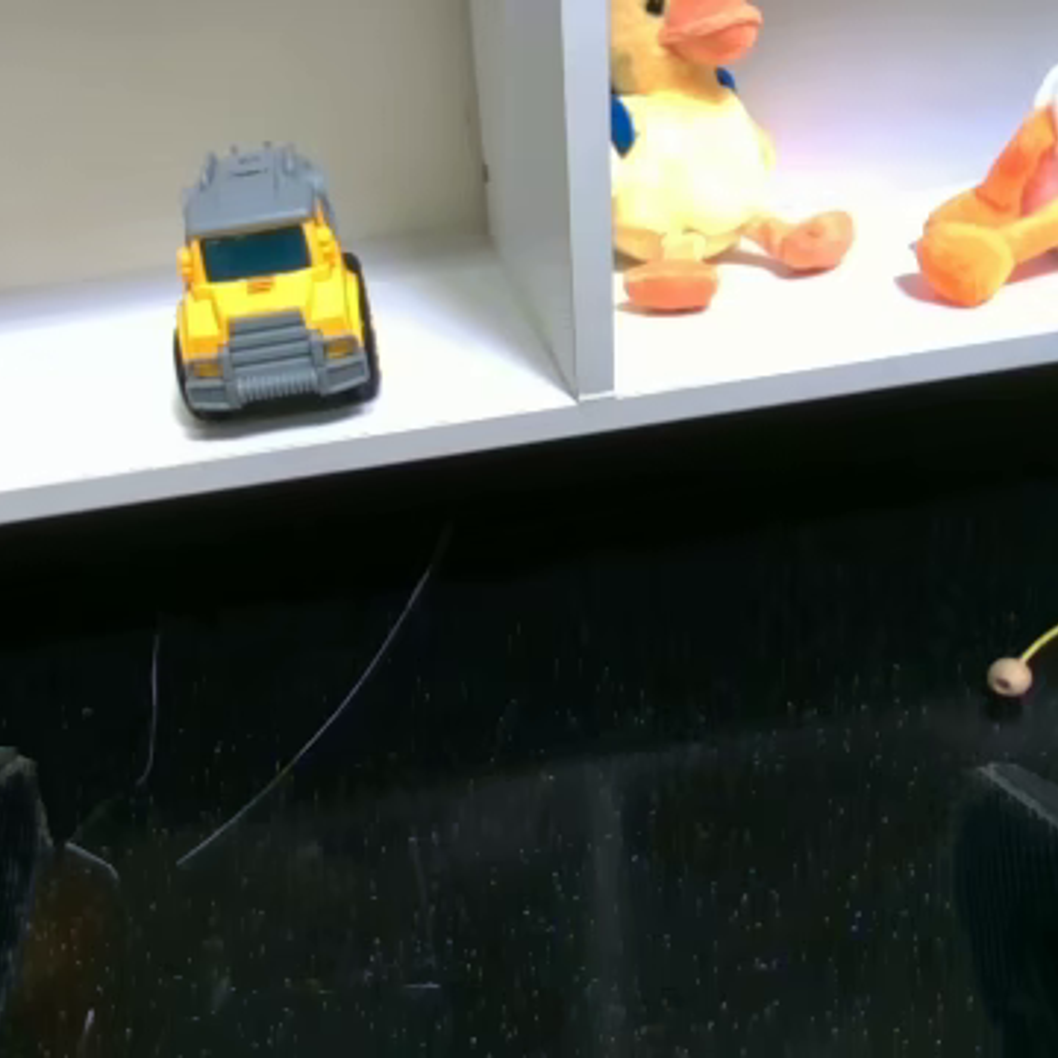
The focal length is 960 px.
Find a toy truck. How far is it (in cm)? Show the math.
Position in the image: (271, 342)
Edges: (250, 152), (280, 397)
Size in pixels = √((280 - 250)² + (397 - 152)²) = 247 px
Actual size ≈ 7.9 cm
Depth = focal length × actual size / size in pixels = 960 × 7.9 / 247 = 30.7 cm
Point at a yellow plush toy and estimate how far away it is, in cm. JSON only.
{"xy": [689, 148], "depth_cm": 35.0}
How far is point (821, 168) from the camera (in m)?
0.437
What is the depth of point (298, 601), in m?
0.388
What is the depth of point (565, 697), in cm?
32.6
